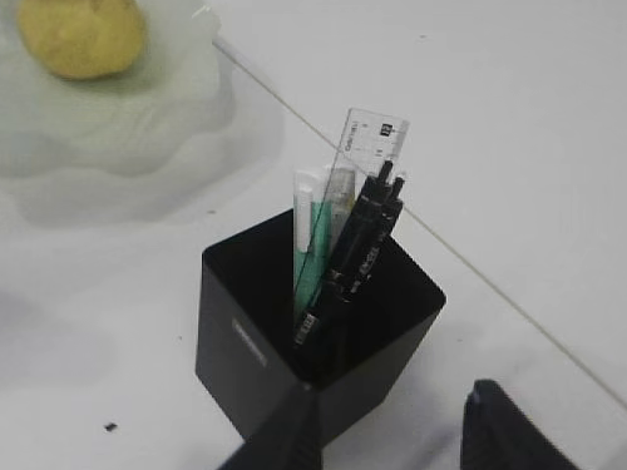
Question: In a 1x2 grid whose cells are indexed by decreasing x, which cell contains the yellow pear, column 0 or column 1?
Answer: Column 1

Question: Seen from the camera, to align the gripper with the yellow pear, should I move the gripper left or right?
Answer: Left

